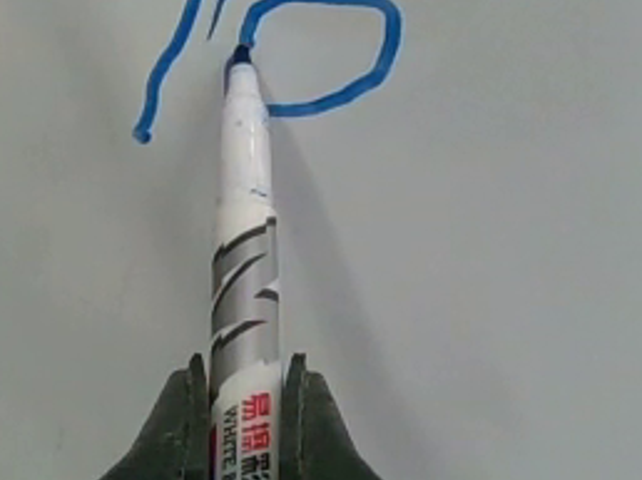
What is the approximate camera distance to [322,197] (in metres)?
0.184

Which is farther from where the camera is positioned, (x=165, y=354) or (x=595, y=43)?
(x=165, y=354)

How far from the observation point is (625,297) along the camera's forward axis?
179mm

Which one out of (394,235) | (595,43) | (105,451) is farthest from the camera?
(105,451)

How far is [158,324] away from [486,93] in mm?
95

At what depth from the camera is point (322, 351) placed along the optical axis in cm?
20.8

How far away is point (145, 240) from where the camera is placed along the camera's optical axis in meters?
0.204

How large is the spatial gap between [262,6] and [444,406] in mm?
94

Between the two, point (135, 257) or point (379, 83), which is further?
point (135, 257)

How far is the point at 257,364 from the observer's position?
131 mm

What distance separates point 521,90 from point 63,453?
0.160 meters

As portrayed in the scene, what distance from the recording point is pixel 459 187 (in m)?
0.174

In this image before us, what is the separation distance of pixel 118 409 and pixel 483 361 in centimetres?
9.4

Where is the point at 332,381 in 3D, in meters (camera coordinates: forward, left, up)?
(0.213, -0.002, -0.031)

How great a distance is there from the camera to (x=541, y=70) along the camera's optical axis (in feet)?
0.511

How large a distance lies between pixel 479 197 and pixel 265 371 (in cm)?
6.2

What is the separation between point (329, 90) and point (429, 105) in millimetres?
17

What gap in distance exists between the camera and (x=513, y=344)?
0.192 m

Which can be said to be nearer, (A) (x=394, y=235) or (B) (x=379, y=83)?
(B) (x=379, y=83)

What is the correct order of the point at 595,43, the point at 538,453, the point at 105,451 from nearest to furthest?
the point at 595,43 < the point at 538,453 < the point at 105,451

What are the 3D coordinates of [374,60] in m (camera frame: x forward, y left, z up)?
(0.163, -0.009, 0.030)

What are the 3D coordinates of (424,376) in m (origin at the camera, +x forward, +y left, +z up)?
(0.204, -0.021, -0.029)

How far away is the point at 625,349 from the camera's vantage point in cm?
18.6
